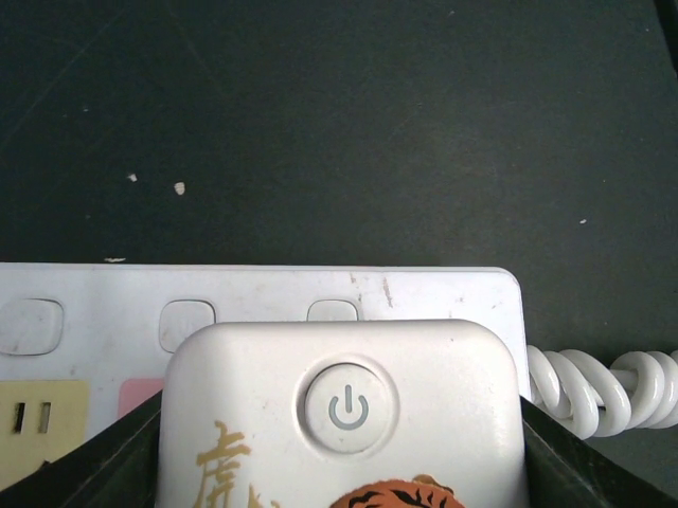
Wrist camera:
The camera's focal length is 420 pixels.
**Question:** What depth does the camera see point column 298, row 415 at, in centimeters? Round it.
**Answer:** 6 cm

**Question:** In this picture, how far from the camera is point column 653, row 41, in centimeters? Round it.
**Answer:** 19 cm

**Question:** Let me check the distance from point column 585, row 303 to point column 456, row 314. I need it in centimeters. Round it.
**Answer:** 8 cm

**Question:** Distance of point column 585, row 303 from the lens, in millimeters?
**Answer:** 167 mm

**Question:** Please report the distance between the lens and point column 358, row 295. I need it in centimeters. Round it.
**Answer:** 12 cm

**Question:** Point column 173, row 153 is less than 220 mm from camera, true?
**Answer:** Yes

